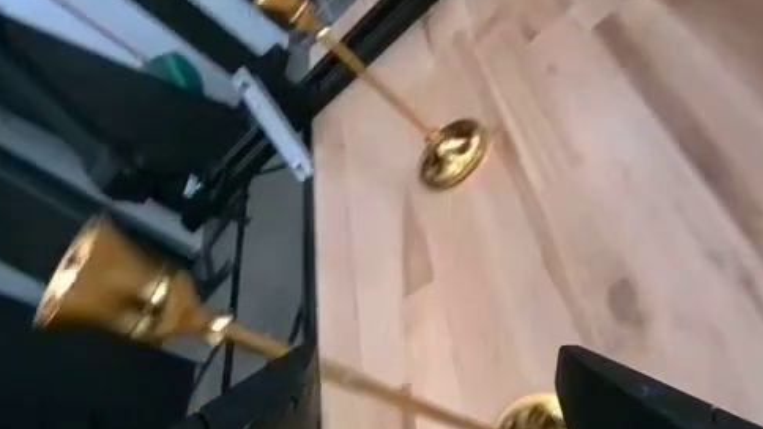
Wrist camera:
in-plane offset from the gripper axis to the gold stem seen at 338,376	3.3 centimeters to the left, then 4.4 centimeters down
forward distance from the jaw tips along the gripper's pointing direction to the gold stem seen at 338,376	6.5 centimeters
